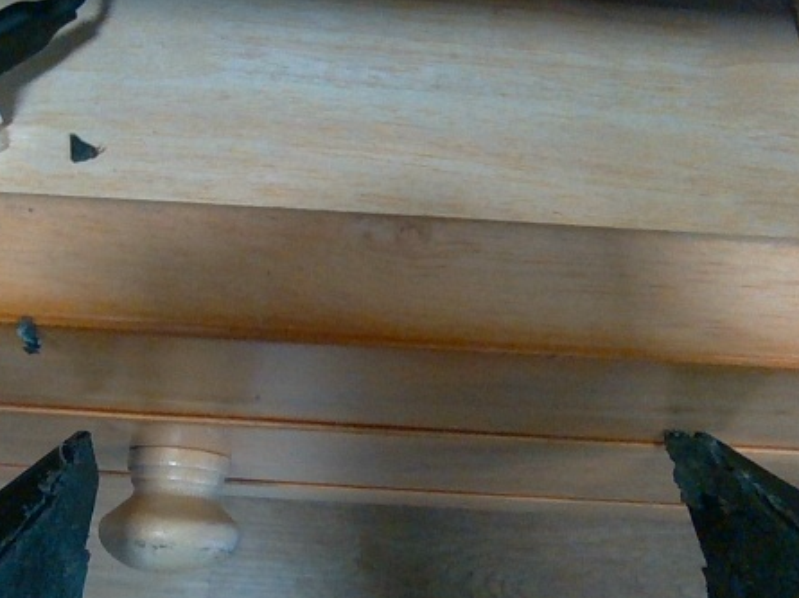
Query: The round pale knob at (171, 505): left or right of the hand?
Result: left
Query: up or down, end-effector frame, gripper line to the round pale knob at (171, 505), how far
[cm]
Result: down by 1.6
